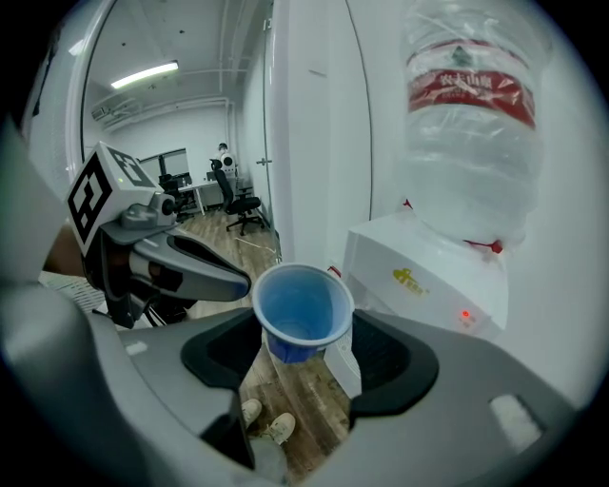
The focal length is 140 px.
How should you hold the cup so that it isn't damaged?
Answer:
Grip it gently and keep it upright, since squeezing too hard could crush its thin walls.
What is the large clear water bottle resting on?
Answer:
the white water dispenser
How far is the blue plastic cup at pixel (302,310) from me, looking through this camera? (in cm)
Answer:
11.1 centimetres
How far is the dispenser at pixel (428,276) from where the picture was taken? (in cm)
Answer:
15.1 centimetres
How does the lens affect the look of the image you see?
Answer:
It gives a wide fisheye view with curved lines and dark, rounded corners.
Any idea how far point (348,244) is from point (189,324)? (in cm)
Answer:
27.8 centimetres
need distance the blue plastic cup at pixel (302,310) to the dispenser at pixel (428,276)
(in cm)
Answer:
16.6 centimetres
